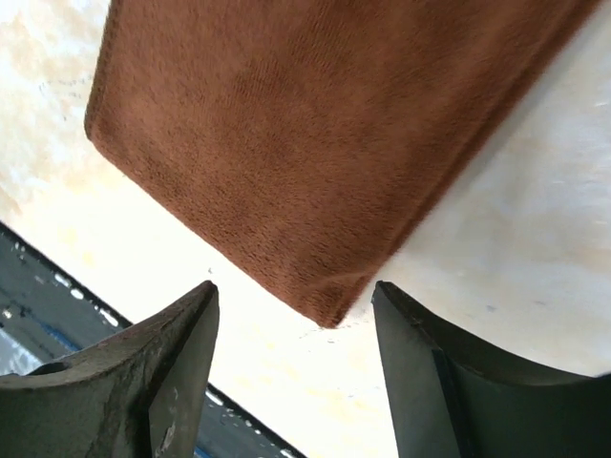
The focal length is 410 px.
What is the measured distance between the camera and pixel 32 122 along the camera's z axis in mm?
246

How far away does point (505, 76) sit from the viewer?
12.3 centimetres

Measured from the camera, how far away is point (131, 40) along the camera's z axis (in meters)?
0.185

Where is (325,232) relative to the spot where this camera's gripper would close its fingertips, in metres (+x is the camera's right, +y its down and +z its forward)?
(0.011, -0.020, 0.027)

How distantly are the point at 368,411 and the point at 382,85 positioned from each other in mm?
162

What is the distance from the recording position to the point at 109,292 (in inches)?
11.03

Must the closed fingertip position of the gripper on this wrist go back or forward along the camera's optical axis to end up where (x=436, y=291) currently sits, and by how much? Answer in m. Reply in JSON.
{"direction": "forward", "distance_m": 0.020}

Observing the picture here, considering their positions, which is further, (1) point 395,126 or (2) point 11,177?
(2) point 11,177

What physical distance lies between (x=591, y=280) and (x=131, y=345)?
0.145 meters

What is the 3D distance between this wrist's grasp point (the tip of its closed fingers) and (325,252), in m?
0.035

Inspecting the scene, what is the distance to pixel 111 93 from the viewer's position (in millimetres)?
204

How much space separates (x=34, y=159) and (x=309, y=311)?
0.661 feet

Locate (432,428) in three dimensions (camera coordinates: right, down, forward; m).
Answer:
(0.026, 0.041, 0.085)

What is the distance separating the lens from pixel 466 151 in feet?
0.452

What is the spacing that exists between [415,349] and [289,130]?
0.102 m

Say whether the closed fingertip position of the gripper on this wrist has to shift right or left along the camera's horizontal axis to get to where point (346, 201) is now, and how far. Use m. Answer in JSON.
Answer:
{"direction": "right", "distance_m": 0.019}

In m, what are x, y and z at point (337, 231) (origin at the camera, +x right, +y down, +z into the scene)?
(0.013, 0.001, 0.173)

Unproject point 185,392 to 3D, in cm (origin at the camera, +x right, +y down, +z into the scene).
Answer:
(-3.1, 4.2, 10.7)

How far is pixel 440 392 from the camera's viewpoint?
0.080m

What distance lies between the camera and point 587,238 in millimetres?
135

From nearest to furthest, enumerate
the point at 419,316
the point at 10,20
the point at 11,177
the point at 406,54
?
the point at 419,316 < the point at 406,54 < the point at 10,20 < the point at 11,177

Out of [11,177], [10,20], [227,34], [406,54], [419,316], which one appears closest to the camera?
[419,316]

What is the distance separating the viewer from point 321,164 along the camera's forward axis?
0.543 ft

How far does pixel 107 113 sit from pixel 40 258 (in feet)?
0.514

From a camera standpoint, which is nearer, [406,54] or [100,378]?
[100,378]

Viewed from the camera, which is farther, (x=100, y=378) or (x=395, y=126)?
(x=395, y=126)

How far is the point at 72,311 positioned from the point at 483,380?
0.324 metres
